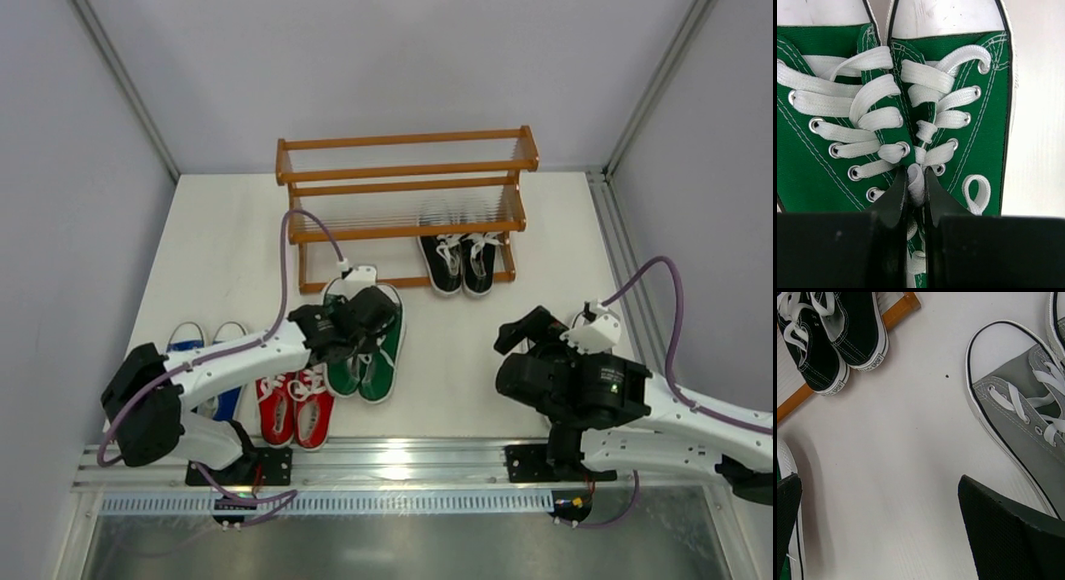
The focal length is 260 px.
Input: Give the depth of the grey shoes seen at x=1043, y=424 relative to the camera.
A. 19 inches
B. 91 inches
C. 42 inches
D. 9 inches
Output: D.
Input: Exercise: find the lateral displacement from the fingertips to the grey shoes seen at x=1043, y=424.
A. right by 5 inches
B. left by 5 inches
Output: A.
